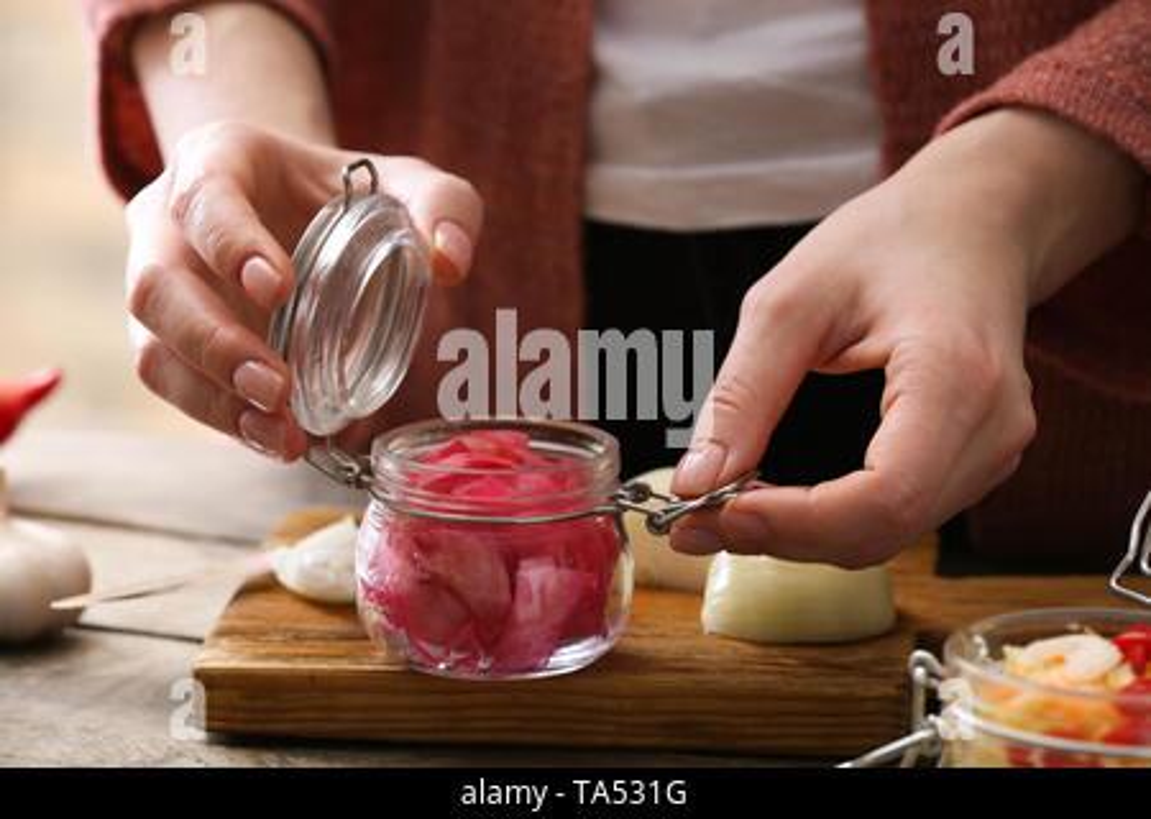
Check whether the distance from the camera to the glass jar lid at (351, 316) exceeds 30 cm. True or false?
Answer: True.
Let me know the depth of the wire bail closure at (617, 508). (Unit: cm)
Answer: About 63.9 cm.
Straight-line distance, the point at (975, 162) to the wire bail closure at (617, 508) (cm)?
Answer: 13.9 cm or so.
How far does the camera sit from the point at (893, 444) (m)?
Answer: Maybe 0.565 m.
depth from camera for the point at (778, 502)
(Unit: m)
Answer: Depth: 0.574 m.
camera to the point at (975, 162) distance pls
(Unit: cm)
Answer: The depth is 62.7 cm.
